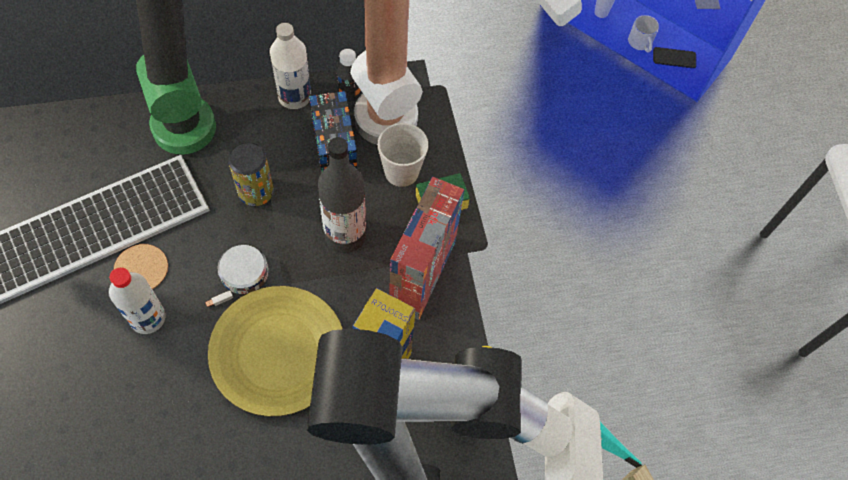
Distance between the bottle near <290, 68> and the box near <332, 125> please
(in m) Digits only. 0.13
Out of the surface at <360, 43> and the coaster near <144, 263>, which one is the farther away? surface at <360, 43>
Range to the box near <332, 125> (m)? Digits only. 1.58
